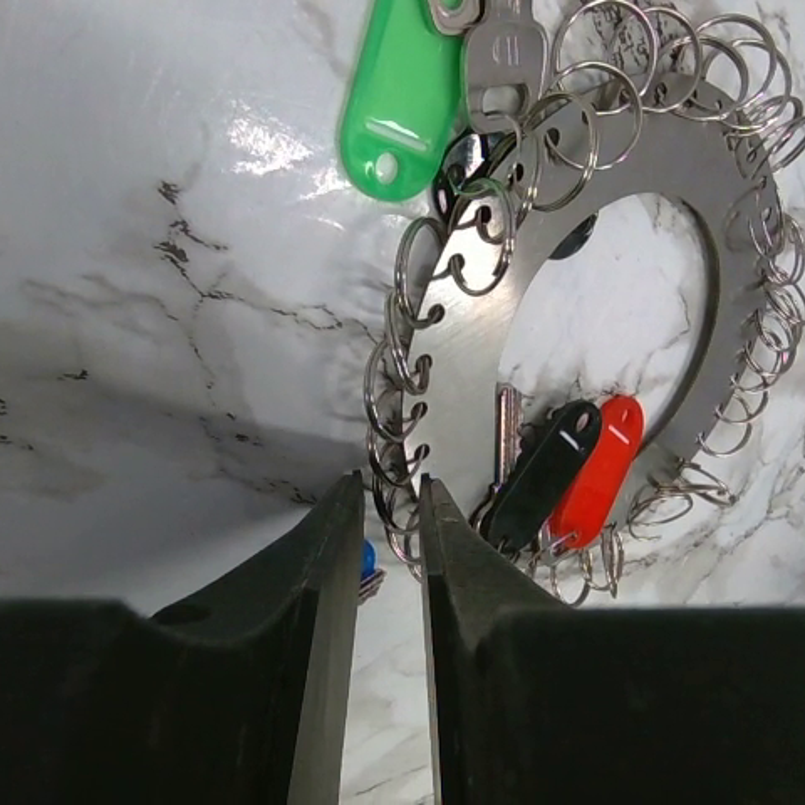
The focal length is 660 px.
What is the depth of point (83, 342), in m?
0.110
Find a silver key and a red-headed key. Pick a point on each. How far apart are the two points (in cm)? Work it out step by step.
Silver key: at (505, 428), depth ~ 16.8 cm
Red-headed key: at (602, 467), depth ~ 19.6 cm
Gap in the image plane ~ 3.5 cm
Depth gap = 19.6 - 16.8 = 2.8 cm
Total distance = sqrt(gap in the image plane**2 + depth gap**2) = sqrt(3.5**2 + 2.8**2) = 4.5 cm
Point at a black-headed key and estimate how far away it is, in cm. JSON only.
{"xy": [540, 478], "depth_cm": 17.8}
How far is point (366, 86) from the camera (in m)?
0.118
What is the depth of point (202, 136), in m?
0.108
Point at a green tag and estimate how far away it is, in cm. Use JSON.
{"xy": [401, 93], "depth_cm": 12.2}
